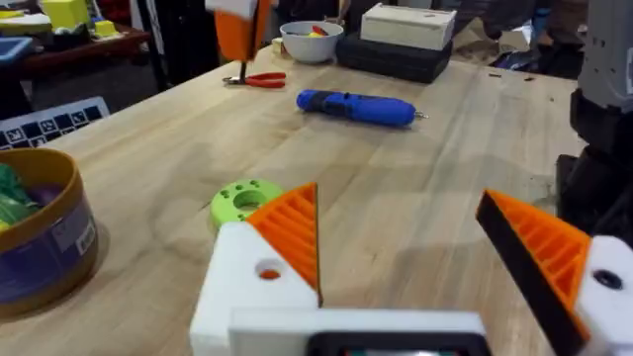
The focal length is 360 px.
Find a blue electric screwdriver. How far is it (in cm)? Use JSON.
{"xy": [388, 112], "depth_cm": 59.0}
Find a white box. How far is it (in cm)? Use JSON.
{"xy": [397, 25], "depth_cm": 78.6}
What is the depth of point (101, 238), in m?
0.396
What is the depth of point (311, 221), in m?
0.166
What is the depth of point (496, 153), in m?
0.549
